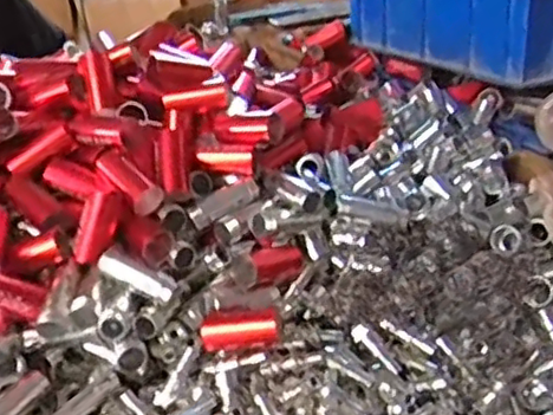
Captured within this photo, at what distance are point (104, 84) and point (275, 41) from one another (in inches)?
24.17

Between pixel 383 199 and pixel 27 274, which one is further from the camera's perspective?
pixel 383 199

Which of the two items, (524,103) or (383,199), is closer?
(383,199)

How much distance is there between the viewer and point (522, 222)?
0.769 m

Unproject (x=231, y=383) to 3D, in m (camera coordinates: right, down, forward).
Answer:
(-0.035, 0.136, 0.563)

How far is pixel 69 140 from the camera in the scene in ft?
2.204

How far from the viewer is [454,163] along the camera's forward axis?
0.833 m

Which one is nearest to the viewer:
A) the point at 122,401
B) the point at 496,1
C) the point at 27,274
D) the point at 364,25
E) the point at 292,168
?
the point at 122,401

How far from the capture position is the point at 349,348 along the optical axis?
24.40 inches

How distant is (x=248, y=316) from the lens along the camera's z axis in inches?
23.22

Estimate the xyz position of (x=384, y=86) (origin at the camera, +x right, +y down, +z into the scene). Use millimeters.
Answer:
(153, -171, 1008)

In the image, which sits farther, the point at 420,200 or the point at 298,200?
the point at 420,200

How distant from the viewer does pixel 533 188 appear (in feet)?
2.550

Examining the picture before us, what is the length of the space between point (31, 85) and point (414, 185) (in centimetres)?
41.1

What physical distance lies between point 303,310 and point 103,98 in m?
0.280

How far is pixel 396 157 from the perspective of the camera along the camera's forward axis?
806 mm

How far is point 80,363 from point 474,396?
0.333 metres

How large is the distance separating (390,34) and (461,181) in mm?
339

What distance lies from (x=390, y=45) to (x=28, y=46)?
2.404 ft

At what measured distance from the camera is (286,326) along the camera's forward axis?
2.046 feet

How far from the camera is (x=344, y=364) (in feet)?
1.945

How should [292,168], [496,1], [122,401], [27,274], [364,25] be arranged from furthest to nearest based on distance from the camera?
[364,25] → [496,1] → [292,168] → [27,274] → [122,401]

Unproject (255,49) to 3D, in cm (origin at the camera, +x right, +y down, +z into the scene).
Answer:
(-3.7, -28.5, 128.8)
